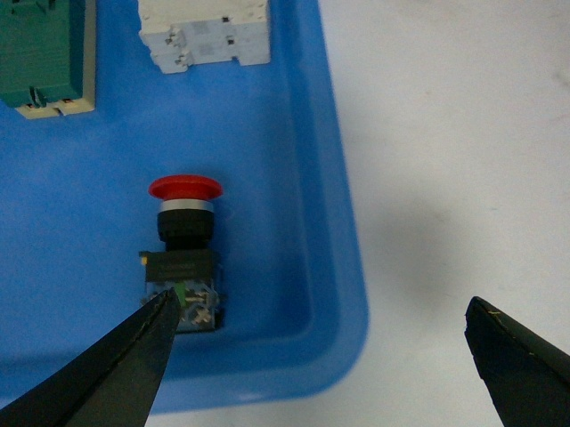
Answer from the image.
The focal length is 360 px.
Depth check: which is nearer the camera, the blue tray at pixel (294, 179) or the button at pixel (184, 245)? the button
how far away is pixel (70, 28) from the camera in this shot ~210 mm
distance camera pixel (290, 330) ~183 mm
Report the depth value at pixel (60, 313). ~193 mm
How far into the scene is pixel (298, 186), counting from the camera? ~212 mm
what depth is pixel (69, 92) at ~206 mm
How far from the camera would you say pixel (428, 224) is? ~210 mm
